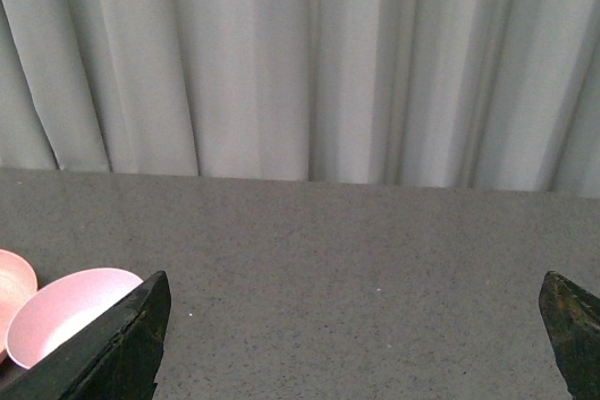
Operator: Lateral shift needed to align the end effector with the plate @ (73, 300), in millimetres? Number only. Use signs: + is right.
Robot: -249
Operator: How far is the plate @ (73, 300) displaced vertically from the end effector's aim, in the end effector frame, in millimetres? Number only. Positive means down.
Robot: 264
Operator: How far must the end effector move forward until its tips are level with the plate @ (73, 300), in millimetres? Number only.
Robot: 257
